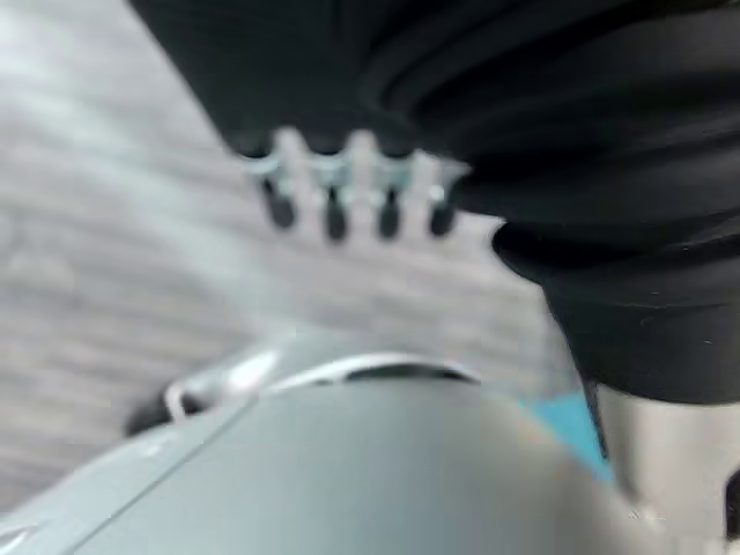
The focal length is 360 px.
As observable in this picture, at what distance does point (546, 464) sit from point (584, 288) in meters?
0.055

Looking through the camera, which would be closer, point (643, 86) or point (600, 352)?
point (643, 86)

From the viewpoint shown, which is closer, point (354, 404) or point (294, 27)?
point (294, 27)

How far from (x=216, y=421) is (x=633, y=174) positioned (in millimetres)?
154

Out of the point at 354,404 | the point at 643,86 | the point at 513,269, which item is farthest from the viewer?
the point at 354,404

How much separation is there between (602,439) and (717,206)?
0.115 meters

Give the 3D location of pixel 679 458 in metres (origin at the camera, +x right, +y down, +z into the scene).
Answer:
(0.103, 0.055, 0.124)

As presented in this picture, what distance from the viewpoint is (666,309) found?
8.8cm

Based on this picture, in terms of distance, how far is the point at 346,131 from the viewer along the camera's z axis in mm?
95

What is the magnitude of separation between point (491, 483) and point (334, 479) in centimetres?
4.1

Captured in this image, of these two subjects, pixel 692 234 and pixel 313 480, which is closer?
pixel 692 234

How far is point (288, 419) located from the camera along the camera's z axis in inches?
4.90

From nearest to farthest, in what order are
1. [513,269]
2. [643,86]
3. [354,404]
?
[643,86] < [513,269] < [354,404]

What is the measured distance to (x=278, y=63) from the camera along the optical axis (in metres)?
0.074

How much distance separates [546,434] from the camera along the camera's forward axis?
129 millimetres

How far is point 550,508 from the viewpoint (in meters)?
0.091

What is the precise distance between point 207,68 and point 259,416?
107 millimetres

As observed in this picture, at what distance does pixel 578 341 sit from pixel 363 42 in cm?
9.8

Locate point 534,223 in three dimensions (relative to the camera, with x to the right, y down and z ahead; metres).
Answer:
(0.035, -0.017, 0.081)

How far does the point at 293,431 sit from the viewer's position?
0.118 metres

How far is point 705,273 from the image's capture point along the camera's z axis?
0.211 feet

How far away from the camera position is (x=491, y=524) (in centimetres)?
8.4

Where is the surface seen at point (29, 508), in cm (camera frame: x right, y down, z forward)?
(-14.5, 8.7, 14.8)
